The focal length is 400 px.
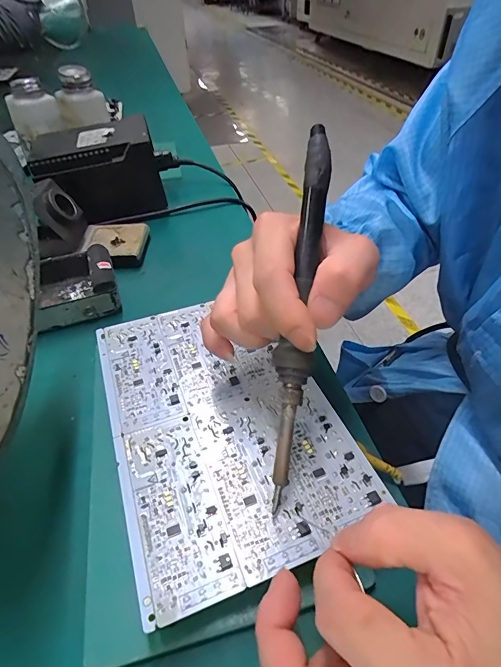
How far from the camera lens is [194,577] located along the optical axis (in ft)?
0.617

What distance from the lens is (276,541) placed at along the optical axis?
0.655 ft

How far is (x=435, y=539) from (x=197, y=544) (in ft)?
0.368

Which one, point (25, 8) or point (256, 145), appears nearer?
point (25, 8)

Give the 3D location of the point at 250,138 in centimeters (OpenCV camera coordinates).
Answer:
(0.2, -130.5, 264.8)

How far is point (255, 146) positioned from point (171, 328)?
257.1 centimetres

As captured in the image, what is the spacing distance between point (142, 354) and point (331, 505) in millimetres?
168

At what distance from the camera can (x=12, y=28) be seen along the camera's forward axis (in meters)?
0.761

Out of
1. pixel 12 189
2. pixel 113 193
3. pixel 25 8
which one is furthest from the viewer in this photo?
pixel 25 8

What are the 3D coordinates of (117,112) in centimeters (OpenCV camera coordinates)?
(-26.9, -44.8, 80.1)

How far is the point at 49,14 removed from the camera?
872 millimetres

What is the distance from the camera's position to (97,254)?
1.257ft

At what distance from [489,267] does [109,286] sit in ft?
1.073

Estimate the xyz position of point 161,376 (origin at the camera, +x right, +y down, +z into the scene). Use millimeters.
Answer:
(-63, 30, 279)

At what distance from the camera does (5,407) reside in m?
0.245

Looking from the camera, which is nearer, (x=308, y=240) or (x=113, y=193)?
(x=308, y=240)

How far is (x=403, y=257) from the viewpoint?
26.7cm

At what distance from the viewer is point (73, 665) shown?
194 mm

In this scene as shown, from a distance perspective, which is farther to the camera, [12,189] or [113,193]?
[113,193]

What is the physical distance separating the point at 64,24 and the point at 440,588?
1235 mm

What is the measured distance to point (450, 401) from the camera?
431 mm

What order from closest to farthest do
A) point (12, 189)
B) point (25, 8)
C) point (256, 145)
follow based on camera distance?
point (12, 189) → point (25, 8) → point (256, 145)

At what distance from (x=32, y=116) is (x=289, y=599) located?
0.596 meters
